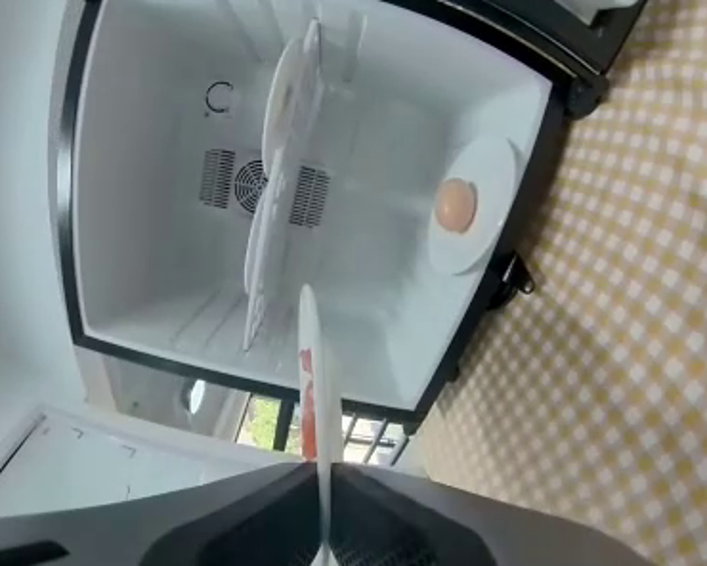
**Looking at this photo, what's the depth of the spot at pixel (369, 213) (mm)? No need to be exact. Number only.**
458

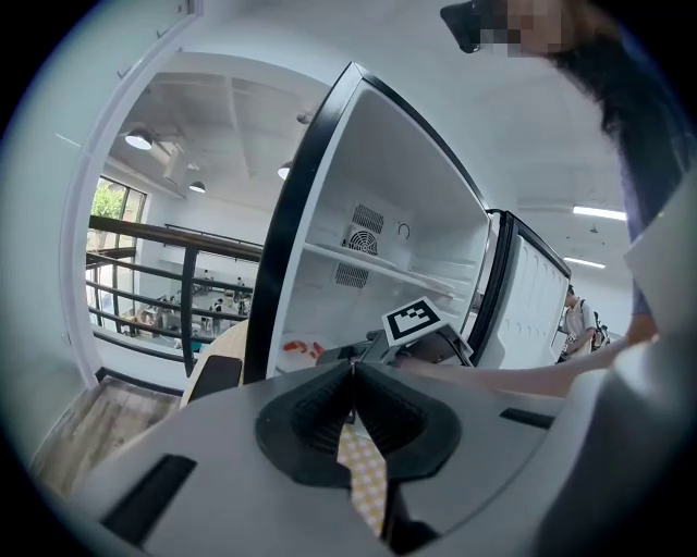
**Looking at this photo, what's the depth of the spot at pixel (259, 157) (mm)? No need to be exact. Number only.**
3368

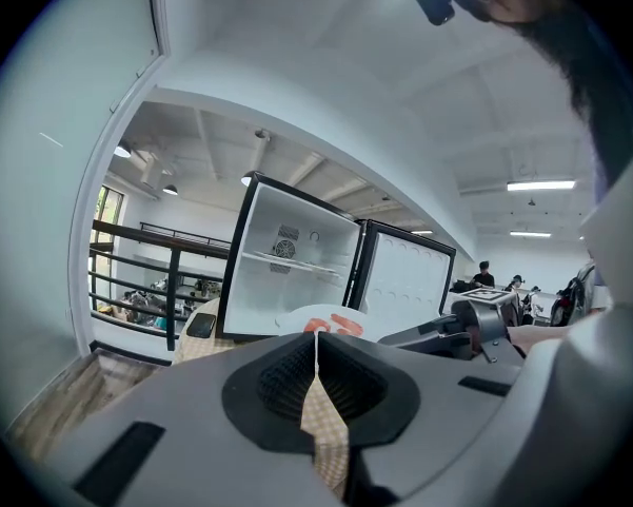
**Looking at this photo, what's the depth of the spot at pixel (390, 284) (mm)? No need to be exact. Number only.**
541

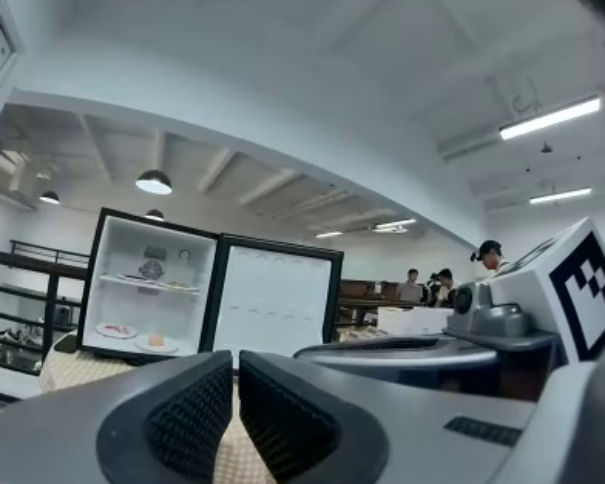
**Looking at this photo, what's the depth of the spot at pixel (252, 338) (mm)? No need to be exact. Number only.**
710

